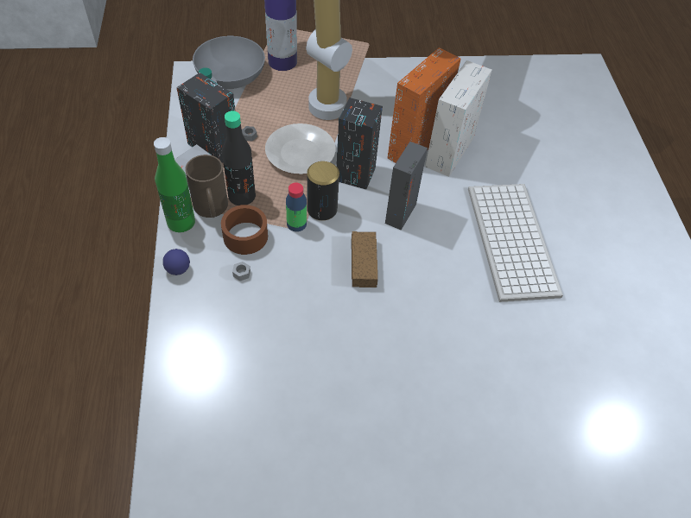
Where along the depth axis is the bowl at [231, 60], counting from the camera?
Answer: It's roughly 5.7 feet from the lens.
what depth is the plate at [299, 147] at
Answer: I'd estimate 5.2 feet.
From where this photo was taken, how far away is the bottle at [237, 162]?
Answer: 4.4 feet or so.
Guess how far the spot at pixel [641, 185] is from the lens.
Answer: That's 5.1 feet.
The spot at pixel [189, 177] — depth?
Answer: 4.4 feet or so.
